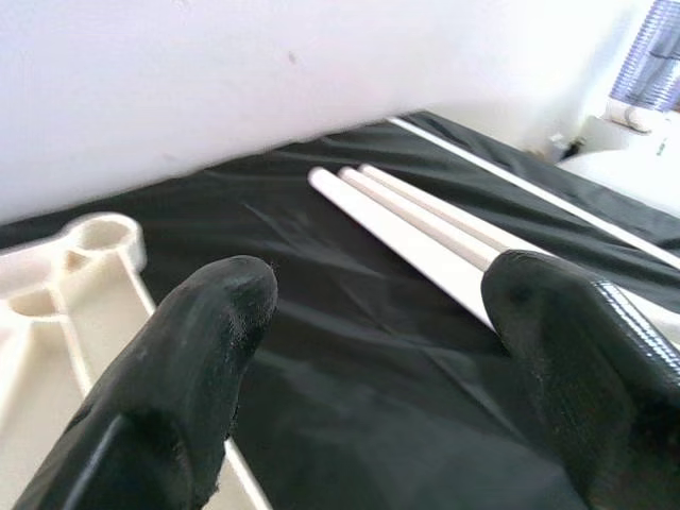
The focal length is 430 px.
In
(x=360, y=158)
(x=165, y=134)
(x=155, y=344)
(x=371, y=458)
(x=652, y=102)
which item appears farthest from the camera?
(x=652, y=102)

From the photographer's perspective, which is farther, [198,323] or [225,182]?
[225,182]

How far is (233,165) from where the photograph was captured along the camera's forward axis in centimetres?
62.4

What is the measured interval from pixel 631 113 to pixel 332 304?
4.033 feet

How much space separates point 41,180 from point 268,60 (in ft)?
1.036

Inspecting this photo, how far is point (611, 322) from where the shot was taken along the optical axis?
2.56 inches

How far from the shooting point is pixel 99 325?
13.51 inches

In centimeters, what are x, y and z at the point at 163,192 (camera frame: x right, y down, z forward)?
(-22.7, -7.8, 54.7)

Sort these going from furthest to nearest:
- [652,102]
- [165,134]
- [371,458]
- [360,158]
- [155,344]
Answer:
[652,102] > [360,158] > [165,134] > [371,458] > [155,344]

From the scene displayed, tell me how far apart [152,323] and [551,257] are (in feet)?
0.246

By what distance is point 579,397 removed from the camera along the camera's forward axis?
6.9 cm

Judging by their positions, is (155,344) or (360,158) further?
(360,158)

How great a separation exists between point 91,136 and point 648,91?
1347 millimetres

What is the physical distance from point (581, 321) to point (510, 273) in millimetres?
23

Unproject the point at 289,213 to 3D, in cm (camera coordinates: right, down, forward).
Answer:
(-6.8, -5.4, 55.8)

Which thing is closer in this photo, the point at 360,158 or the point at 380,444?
the point at 380,444

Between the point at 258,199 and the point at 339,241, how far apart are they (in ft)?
0.436

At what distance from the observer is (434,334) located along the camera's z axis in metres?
0.392

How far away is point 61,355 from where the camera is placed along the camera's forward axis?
32.0 cm

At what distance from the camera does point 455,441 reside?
305 mm

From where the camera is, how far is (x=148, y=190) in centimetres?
54.4

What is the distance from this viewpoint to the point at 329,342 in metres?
0.376

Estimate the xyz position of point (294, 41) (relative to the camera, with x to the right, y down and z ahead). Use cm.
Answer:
(-6.7, -30.0, 60.7)
